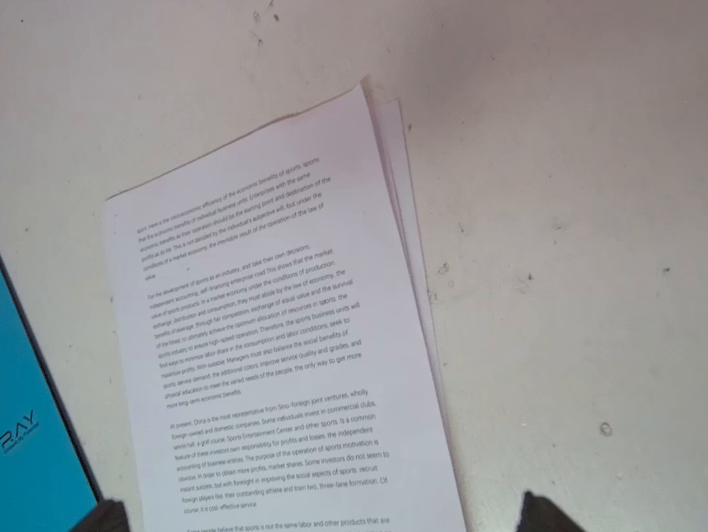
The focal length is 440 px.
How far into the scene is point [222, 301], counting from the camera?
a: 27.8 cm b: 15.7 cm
a: 27.8 cm
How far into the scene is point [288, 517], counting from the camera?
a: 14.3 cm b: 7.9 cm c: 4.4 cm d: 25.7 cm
d: 25.7 cm
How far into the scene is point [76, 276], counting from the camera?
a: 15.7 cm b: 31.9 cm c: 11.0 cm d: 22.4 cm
b: 31.9 cm
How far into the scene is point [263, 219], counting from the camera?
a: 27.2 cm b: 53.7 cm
a: 27.2 cm
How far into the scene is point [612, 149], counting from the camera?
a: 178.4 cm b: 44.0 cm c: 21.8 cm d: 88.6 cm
c: 21.8 cm
